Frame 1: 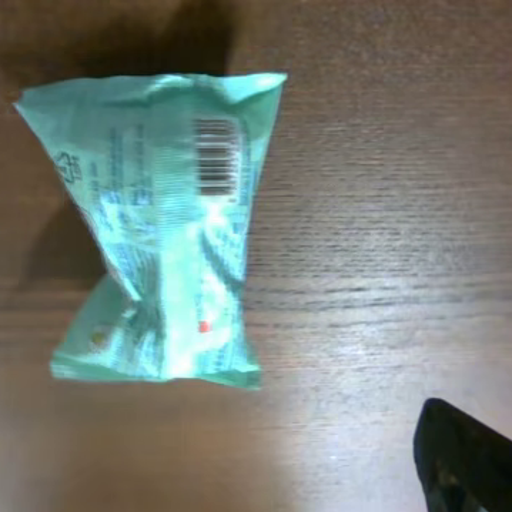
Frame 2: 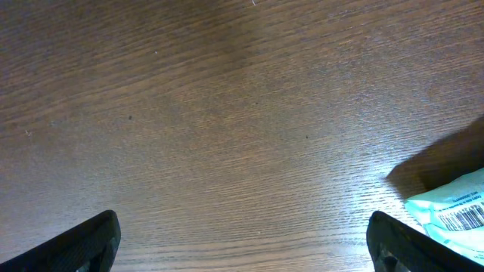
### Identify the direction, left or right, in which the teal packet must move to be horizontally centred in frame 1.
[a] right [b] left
[a]

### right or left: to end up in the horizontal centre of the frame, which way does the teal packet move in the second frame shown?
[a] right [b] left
[b]

